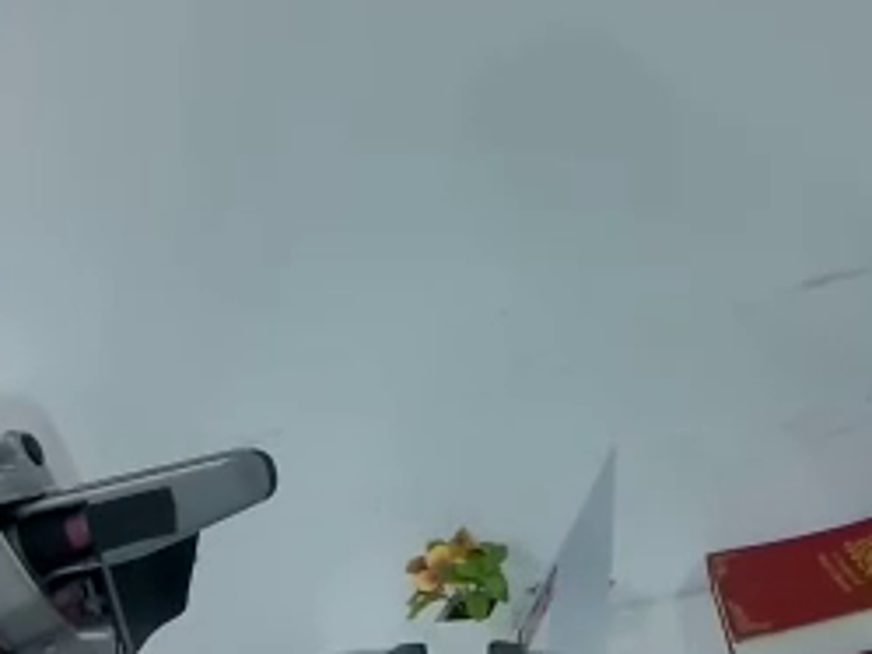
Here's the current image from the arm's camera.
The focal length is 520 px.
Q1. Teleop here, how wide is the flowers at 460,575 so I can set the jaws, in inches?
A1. 4.3 inches

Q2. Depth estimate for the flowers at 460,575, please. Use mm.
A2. 539 millimetres

